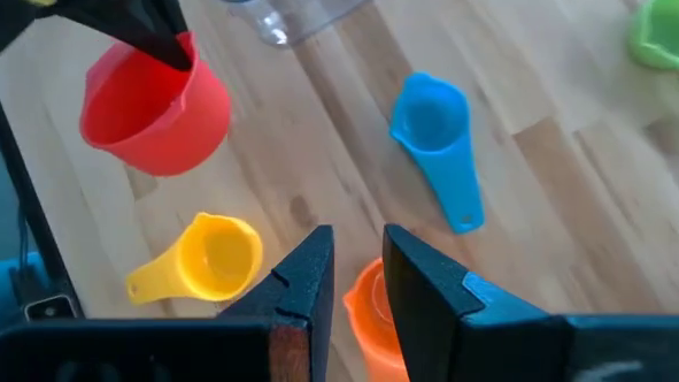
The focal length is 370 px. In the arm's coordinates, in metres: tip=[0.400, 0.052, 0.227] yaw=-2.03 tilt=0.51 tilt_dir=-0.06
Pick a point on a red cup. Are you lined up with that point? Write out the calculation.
Red cup: pixel (183, 105)
Going straight down, the gripper lands at: (393, 223)
Gap right in the picture ≈ -0.103 m
Gap up in the picture ≈ 0.065 m
Picture right, in the arm's axes = (cos(yaw), sin(yaw)) = (cos(-2.03), sin(-2.03)) = (-0.443, -0.896)
Picture up, in the arm's axes = (-sin(yaw), cos(yaw)) = (0.896, -0.443)
Move = gap right · picture right + gap up · picture up = -0.103 · (-0.443, -0.896) + 0.065 · (0.896, -0.443) = (0.104, 0.063) m
New position = tip + move = (0.400, 0.052) + (0.104, 0.063) = (0.504, 0.115) m
Distance to move = √(0.104² + 0.063²) = 0.122 m
Lined up (within 0.02 m)? 0.122 ≥ 0.02, so no
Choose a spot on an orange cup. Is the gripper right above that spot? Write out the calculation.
Orange cup: pixel (367, 299)
Going straight down, the gripper lands at: (393, 223)
Gap right in the picture ≈ -0.019 m
Gap up in the picture ≈ -0.059 m
Picture right, in the arm's axes = (cos(yaw), sin(yaw)) = (cos(-2.03), sin(-2.03)) = (-0.443, -0.896)
Picture up, in the arm's axes = (-sin(yaw), cos(yaw)) = (0.896, -0.443)
Move = gap right · picture right + gap up · picture up = -0.019 · (-0.443, -0.896) + (-0.059) · (0.896, -0.443) = (-0.044, 0.043) m
New position = tip + move = (0.400, 0.052) + (-0.044, 0.043) = (0.356, 0.095) m
Distance to move = √((-0.044)² + 0.043²) = 0.062 m
Lined up (within 0.02 m)? 0.062 ≥ 0.02, so no
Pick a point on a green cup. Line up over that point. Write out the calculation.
Green cup: pixel (657, 41)
Going straight down, the gripper lands at: (393, 223)
Gap right in the picture ≈ 0.218 m
Gap up in the picture ≈ 0.151 m
Picture right, in the arm's axes = (cos(yaw), sin(yaw)) = (cos(-2.03), sin(-2.03)) = (-0.443, -0.896)
Picture up, in the arm's axes = (-sin(yaw), cos(yaw)) = (0.896, -0.443)
Move = gap right · picture right + gap up · picture up = 0.218 · (-0.443, -0.896) + 0.151 · (0.896, -0.443) = (0.039, -0.262) m
New position = tip + move = (0.400, 0.052) + (0.039, -0.262) = (0.439, -0.210) m
Distance to move = √(0.039² + (-0.262)²) = 0.265 m
Lined up to begin with (within 0.02 m)? 0.265 ≥ 0.02, so no
